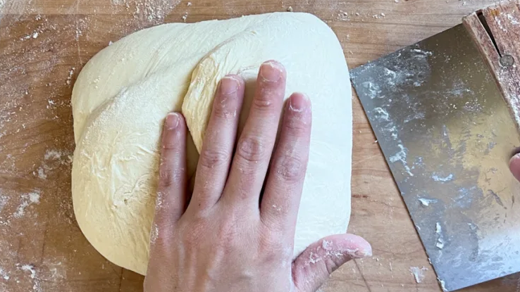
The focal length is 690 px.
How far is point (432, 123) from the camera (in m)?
0.418
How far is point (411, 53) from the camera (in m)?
0.422
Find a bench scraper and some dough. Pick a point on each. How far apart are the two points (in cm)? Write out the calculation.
Bench scraper: at (476, 141), depth ≈ 41.2 cm
Dough: at (189, 88), depth ≈ 36.9 cm
Difference in the image plane ≈ 16.8 cm
Depth difference = 41.2 − 36.9 = 4.3 cm
Straight-line distance = √(difference in the image plane² + depth difference²) = √(16.8² + 4.3²) = 17.3 cm
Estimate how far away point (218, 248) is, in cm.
35.0
